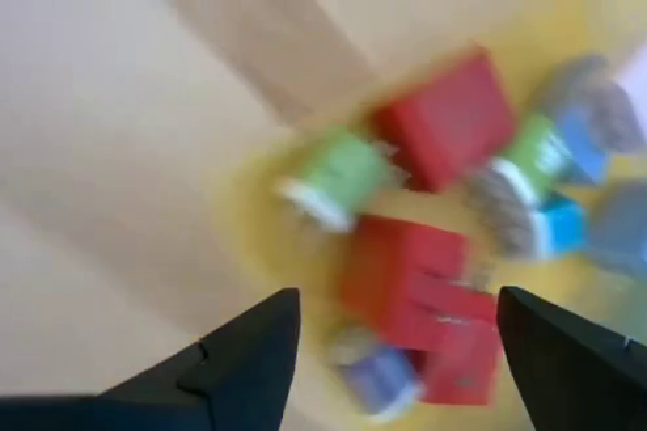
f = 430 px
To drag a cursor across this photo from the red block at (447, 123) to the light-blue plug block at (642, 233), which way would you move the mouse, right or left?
right
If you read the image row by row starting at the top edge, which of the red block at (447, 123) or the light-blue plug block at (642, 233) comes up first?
the red block
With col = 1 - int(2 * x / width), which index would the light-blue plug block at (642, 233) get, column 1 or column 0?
column 0
